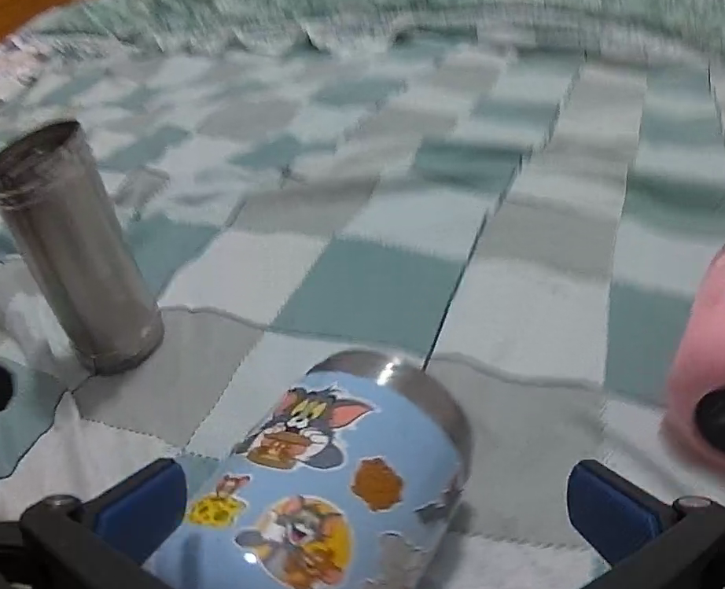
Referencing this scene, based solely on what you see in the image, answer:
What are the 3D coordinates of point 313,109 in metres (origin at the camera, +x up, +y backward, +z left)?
(0.224, -0.683, 0.060)

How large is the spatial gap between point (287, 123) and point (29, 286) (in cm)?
36.5

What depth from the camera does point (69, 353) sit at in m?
0.351

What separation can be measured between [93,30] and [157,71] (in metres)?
0.443

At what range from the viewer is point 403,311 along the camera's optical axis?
0.354m

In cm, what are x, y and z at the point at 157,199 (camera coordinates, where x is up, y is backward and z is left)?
(8.7, -50.3, 18.5)

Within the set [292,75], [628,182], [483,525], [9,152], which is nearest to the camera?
[483,525]

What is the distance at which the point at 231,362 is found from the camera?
0.330 meters

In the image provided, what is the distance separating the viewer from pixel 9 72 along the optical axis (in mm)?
1087

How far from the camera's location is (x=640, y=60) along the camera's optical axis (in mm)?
773

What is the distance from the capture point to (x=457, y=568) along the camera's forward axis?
8.34 inches

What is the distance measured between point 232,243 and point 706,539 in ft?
1.328

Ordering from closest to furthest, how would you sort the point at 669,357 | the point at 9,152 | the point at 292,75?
the point at 9,152 → the point at 669,357 → the point at 292,75

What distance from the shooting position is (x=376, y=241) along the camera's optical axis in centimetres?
42.2

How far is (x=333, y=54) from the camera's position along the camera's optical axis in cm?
90.7

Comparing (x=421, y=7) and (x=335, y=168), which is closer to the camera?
(x=335, y=168)

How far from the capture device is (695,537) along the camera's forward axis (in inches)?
2.89

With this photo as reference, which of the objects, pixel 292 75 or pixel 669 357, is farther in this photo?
pixel 292 75

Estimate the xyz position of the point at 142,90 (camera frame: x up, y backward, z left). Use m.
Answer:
(0.346, -0.896, 0.371)

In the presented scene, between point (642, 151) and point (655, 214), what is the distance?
135mm

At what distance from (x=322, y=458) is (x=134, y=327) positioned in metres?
0.204

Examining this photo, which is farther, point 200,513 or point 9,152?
point 9,152

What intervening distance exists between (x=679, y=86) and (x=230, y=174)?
24.39 inches
